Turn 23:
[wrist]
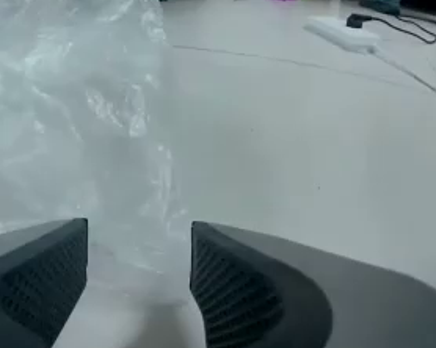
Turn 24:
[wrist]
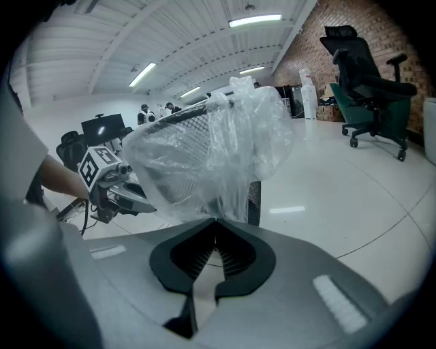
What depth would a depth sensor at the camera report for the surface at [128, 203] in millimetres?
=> Looking through the camera, the surface at [128, 203] is about 154 mm away.
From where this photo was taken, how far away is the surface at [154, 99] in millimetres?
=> In camera coordinates, the surface at [154, 99] has a depth of 3680 mm.
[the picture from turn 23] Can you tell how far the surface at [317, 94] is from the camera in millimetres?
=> The distance between the lens and the surface at [317, 94] is 305 mm.
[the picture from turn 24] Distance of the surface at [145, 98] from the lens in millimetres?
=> The scene depth at the surface at [145, 98] is 3318 mm.
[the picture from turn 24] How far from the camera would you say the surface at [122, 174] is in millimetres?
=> The camera sees the surface at [122, 174] at a depth of 187 mm.
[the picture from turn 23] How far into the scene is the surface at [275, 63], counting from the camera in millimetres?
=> The distance from the camera to the surface at [275, 63] comes out to 374 mm.
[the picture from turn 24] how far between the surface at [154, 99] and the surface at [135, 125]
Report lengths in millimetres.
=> The direct distance between the surface at [154, 99] and the surface at [135, 125] works out to 1703 mm.
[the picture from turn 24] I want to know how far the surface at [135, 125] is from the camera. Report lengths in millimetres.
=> From the lens, the surface at [135, 125] is about 3015 mm away.
